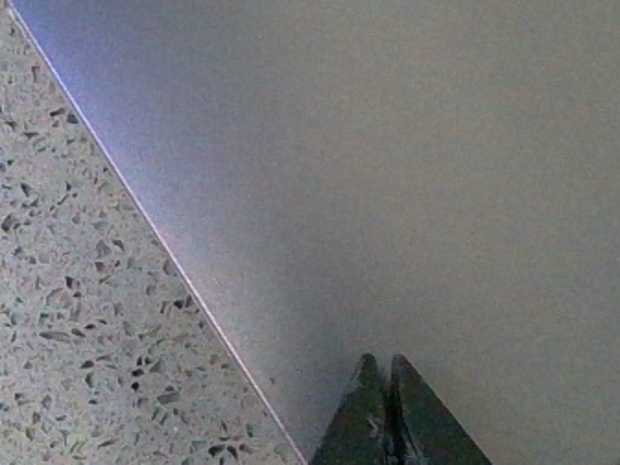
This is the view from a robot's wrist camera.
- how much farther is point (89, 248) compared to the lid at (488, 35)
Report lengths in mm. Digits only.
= 21
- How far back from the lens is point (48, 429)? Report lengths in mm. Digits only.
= 136
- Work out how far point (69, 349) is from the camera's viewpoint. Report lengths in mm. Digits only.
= 137
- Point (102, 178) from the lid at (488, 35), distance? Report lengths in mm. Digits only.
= 75
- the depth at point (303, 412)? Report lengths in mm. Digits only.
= 126
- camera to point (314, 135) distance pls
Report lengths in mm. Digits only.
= 123
